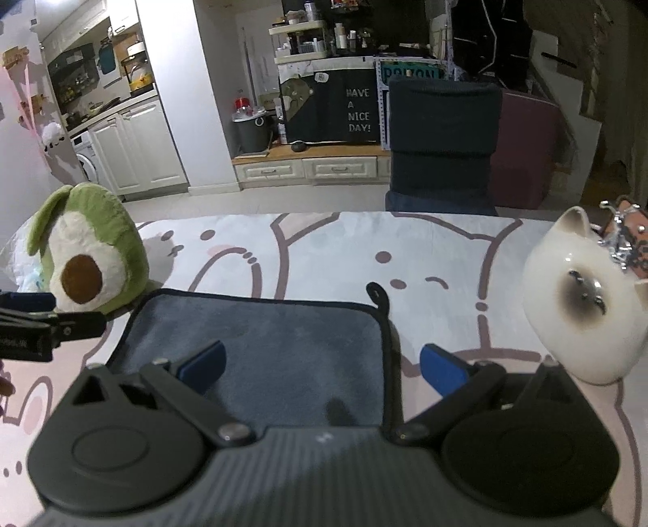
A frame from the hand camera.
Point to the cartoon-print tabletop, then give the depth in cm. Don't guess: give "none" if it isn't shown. (x=324, y=243), 38.1 cm
